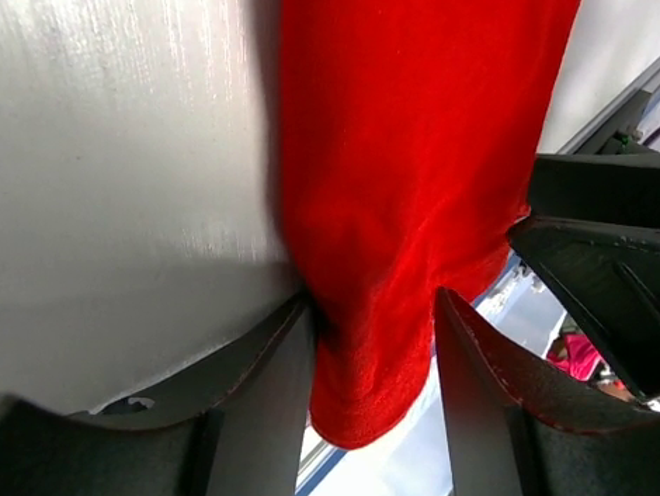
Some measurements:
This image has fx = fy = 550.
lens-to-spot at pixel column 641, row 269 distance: 186 millimetres
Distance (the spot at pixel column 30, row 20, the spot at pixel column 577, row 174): 213 millimetres
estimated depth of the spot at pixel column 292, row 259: 139 millimetres
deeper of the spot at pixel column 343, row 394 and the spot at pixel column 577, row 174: the spot at pixel column 577, row 174
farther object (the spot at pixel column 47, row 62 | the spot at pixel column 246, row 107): the spot at pixel column 246, row 107
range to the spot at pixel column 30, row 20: 68 millimetres
